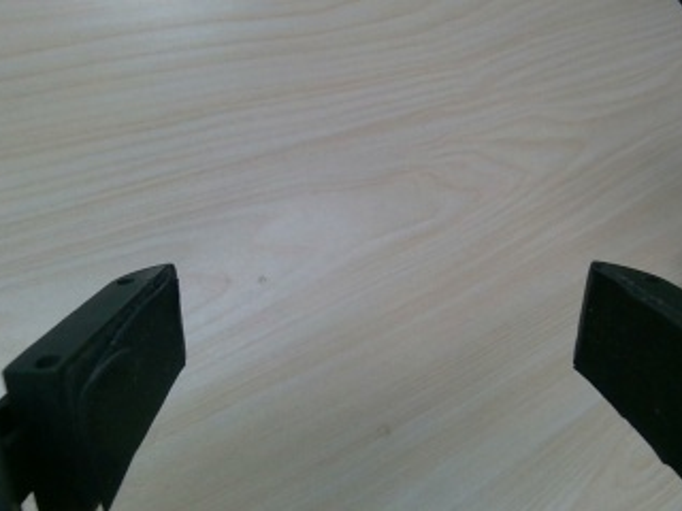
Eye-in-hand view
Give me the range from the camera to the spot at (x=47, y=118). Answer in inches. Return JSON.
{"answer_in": 7.8}
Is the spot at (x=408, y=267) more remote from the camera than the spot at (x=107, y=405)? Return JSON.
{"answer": true}
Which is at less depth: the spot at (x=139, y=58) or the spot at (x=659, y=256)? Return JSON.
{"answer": "spot at (x=139, y=58)"}
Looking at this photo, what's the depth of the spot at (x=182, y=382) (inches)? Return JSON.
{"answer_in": 7.2}
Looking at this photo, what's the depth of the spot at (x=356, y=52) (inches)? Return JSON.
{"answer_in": 10.2}
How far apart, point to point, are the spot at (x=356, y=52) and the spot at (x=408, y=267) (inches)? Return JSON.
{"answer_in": 5.0}
